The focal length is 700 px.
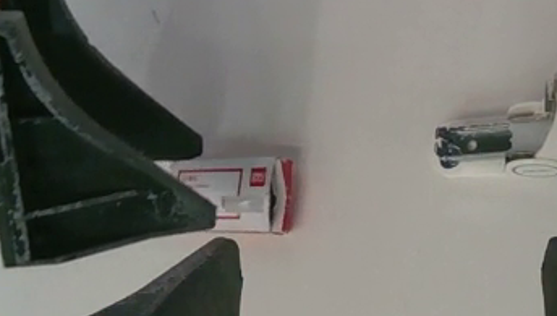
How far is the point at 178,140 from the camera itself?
15.36 inches

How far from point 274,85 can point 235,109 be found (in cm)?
2.7

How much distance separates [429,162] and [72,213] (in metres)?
0.157

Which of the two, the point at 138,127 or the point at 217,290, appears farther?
the point at 138,127

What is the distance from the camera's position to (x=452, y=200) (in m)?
0.311

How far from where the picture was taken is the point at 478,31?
326mm

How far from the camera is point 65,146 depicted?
11.51 inches

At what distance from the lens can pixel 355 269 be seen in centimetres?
33.1

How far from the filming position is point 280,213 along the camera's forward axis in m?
0.358

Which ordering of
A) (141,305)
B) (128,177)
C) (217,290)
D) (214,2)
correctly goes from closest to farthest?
(141,305), (217,290), (128,177), (214,2)

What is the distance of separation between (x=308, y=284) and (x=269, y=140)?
8.3 centimetres

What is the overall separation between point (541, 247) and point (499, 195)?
31 mm

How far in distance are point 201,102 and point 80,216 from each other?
13.2 centimetres

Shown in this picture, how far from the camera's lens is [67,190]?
300 millimetres

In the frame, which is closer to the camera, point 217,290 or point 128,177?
point 217,290

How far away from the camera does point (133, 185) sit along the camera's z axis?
307mm

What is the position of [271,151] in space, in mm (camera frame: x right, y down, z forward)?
(-2, -3, 380)

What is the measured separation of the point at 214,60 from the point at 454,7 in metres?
0.150

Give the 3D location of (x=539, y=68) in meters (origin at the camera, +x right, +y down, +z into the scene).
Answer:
(0.119, -0.041, 0.303)

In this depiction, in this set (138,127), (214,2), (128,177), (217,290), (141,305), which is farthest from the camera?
(214,2)

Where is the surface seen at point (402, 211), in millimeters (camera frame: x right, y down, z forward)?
(59, 25, 325)

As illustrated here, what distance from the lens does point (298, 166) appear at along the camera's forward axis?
36.7cm
